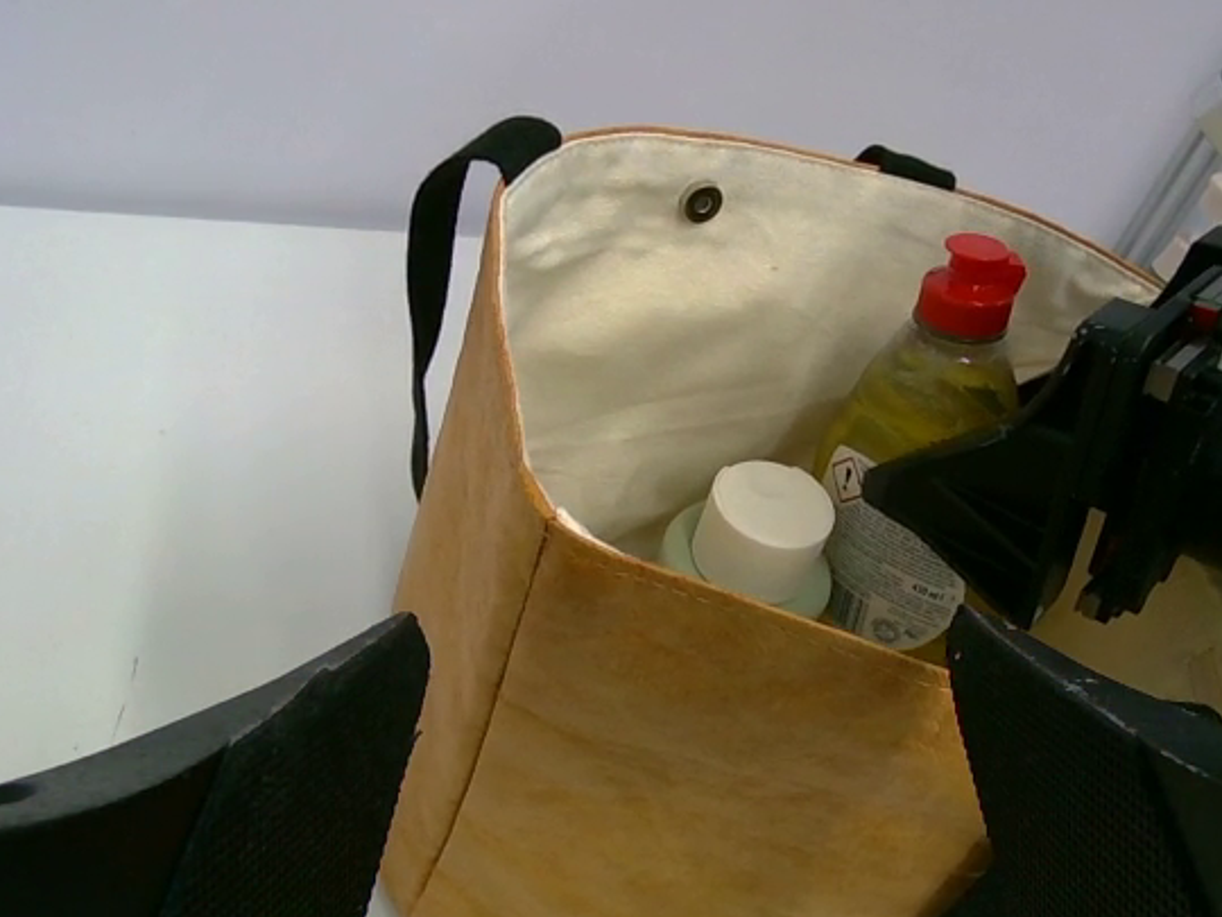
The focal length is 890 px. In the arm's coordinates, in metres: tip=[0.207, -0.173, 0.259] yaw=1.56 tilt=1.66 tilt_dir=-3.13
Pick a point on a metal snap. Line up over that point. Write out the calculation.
Metal snap: at (704, 200)
Going straight down, the gripper lands at: (615, 821)
Error right in the image ≈ 0.008 m
Error up in the image ≈ 0.184 m
Image right, in the arm's axes = (cos(yaw), sin(yaw)) = (cos(1.56), sin(1.56)) = (0.011, 1.000)
Image up, in the arm's axes = (-sin(yaw), cos(yaw)) = (-1.000, 0.011)
Move = error right * image right + error up * image up = 0.008 * (0.011, 1.000) + 0.184 * (-1.000, 0.011) = (-0.184, 0.010) m
New position = tip + move = (0.207, -0.173) + (-0.184, 0.010) = (0.023, -0.163) m
Distance to move = sqrt((-0.184)^2 + 0.010^2) = 0.184 m
Lined up already (within 0.02 m)? 0.184 >= 0.02, so no
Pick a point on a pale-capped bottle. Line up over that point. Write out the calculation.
Pale-capped bottle: at (761, 528)
Going straight down, the gripper lands at: (615, 821)
Error right in the image ≈ 0.049 m
Error up in the image ≈ 0.129 m
Image right, in the arm's axes = (cos(yaw), sin(yaw)) = (cos(1.56), sin(1.56)) = (0.011, 1.000)
Image up, in the arm's axes = (-sin(yaw), cos(yaw)) = (-1.000, 0.011)
Move = error right * image right + error up * image up = 0.049 * (0.011, 1.000) + 0.129 * (-1.000, 0.011) = (-0.128, 0.050) m
New position = tip + move = (0.207, -0.173) + (-0.128, 0.050) = (0.079, -0.123) m
Distance to move = sqrt((-0.128)^2 + 0.050^2) = 0.137 m
Lined up already (within 0.02 m)? 0.137 >= 0.02, so no
